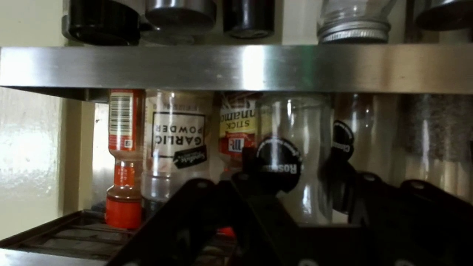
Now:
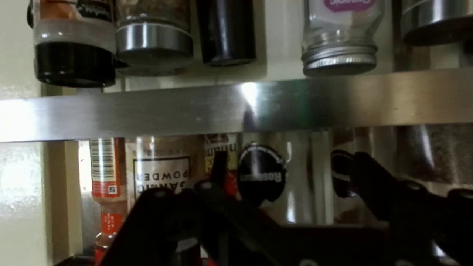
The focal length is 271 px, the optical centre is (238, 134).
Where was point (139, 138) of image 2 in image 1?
[159, 93]
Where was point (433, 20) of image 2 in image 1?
[445, 1]
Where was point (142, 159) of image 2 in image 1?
[161, 112]
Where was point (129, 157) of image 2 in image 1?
[149, 110]
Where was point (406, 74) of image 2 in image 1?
[414, 45]
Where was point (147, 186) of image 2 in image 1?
[165, 137]
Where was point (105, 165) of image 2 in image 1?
[123, 120]
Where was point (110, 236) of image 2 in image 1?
[122, 187]
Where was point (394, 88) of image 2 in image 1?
[402, 58]
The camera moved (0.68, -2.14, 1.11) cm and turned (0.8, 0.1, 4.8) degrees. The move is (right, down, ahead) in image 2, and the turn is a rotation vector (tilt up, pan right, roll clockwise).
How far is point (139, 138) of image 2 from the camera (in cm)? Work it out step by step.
In image 1: (159, 93)
Lens distortion: small
With the camera's turn undone = (159, 93) rotated by (-0.8, -0.1, -4.8) degrees = (156, 104)
Parallax in y = 104 − 138 = -34 px
Pixels from centre = 104 − 134 = -30 px
Depth = (focal length × move down − pixels from centre × move ahead) / parallax = (271 × (-2.14) − (-30) × 1.11) / (-34) = (-579.94 − (-33.3)) / (-34) = -546.64 / (-34) = 16.1 cm
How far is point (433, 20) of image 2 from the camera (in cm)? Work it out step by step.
In image 1: (445, 1)
Lens distortion: small
With the camera's turn undone = (445, 1) rotated by (-0.8, -0.1, -4.8) degrees = (431, -11)
Parallax in y = -11 − 20 = -31 px
Pixels from centre = -11 − 134 = -145 px
Depth = (focal length × move down − pixels from centre × move ahead) / parallax = (271 × (-2.14) − (-145) × 1.11) / (-31) = (-579.94 − (-160.95)) / (-31) = -418.99 / (-31) = 13.5 cm
